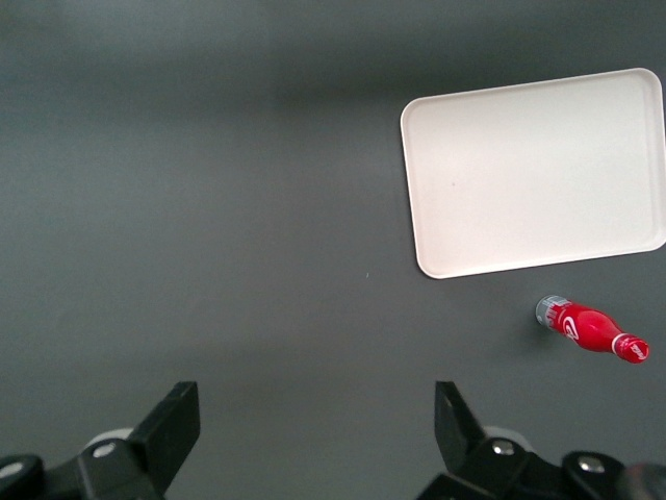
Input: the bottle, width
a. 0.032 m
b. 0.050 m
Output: b
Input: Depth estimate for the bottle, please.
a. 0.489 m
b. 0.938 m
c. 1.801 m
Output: a
